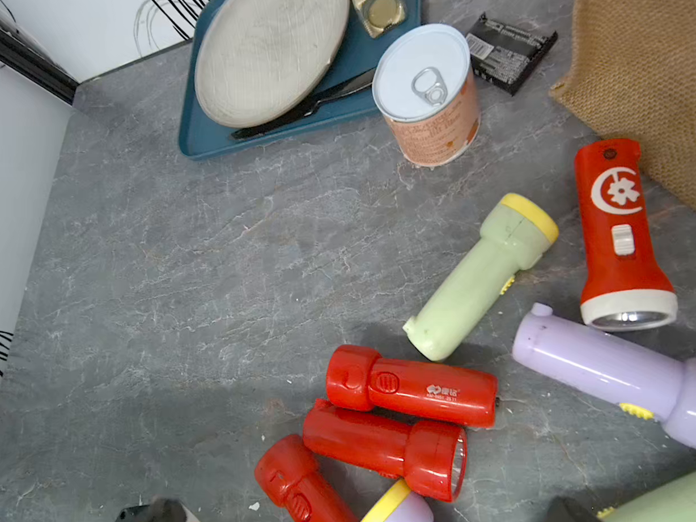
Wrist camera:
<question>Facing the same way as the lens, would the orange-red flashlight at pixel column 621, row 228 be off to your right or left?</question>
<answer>right</answer>
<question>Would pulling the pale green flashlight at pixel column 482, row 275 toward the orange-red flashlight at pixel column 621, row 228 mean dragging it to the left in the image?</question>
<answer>no</answer>
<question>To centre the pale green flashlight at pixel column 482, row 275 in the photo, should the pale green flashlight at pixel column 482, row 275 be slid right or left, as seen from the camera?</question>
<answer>left</answer>
